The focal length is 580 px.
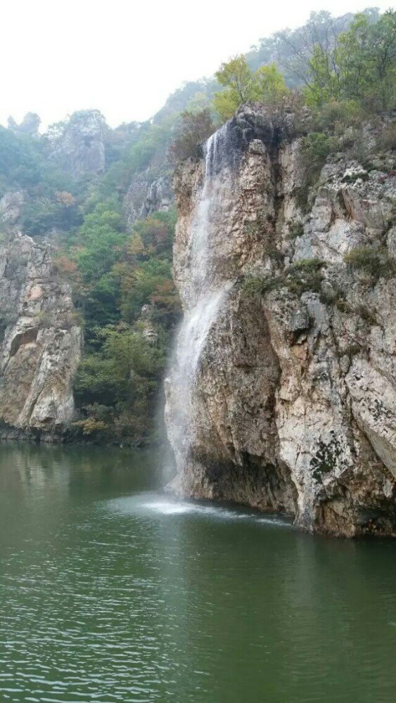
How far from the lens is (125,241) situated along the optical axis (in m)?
54.9

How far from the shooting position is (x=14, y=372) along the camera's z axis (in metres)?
44.2

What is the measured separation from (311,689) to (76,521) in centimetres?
1123

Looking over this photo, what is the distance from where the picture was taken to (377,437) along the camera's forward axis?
13883 mm

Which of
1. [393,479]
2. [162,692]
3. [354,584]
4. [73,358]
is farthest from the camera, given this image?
[73,358]

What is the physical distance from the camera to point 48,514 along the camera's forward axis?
1848 centimetres

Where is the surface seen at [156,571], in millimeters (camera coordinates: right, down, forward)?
(-918, 4861, 12836)

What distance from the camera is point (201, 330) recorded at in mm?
21375

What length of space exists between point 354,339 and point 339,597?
6690 mm

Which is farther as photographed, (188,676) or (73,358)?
(73,358)

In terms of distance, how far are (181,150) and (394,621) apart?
20743 mm

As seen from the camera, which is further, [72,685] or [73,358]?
[73,358]

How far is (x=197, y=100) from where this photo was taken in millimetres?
79125

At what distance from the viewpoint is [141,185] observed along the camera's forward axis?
68500 mm

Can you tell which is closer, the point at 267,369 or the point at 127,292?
the point at 267,369

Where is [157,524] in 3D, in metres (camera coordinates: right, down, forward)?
(-1.18, 5.09, 17.03)

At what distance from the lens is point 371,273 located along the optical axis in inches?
594

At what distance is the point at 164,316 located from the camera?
42344mm

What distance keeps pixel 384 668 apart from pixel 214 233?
16.9 m

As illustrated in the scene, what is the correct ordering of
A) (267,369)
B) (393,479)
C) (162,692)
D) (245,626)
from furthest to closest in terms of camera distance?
(267,369) → (393,479) → (245,626) → (162,692)

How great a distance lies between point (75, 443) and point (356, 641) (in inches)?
1342

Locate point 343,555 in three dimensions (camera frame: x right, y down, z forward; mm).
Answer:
(3375, 4720, 13453)

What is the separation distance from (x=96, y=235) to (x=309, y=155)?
4103 cm
